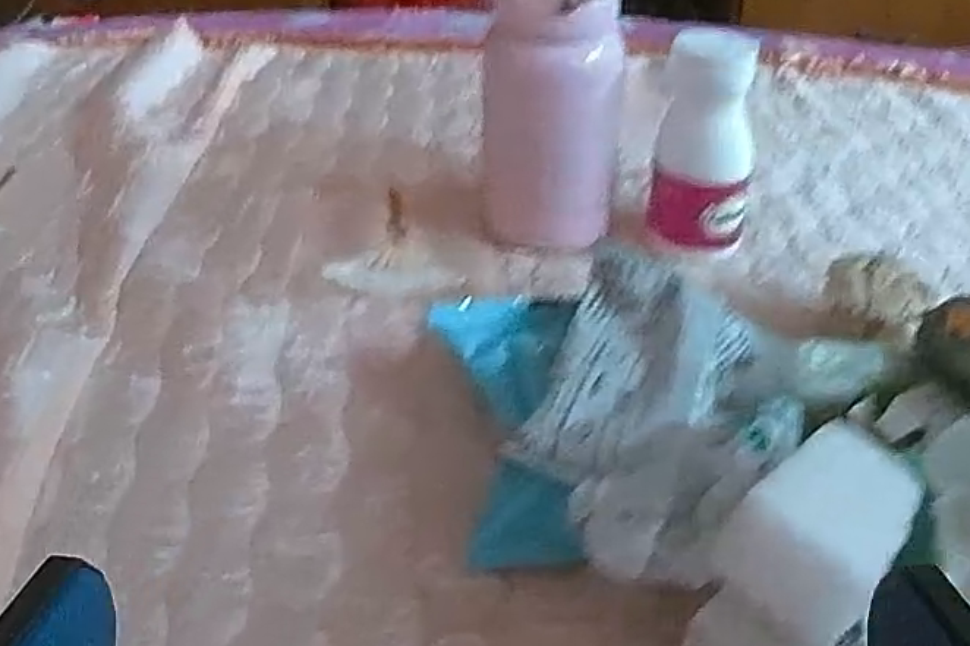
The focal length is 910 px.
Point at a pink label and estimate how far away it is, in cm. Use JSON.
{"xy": [698, 214], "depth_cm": 41.7}
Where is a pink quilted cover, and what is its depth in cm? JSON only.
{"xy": [213, 396], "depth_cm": 35.2}
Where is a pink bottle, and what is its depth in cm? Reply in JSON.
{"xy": [553, 88], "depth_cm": 38.8}
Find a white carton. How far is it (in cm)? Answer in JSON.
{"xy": [813, 528], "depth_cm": 20.3}
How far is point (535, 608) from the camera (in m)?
0.271
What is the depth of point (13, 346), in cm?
37.6
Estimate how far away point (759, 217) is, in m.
0.475
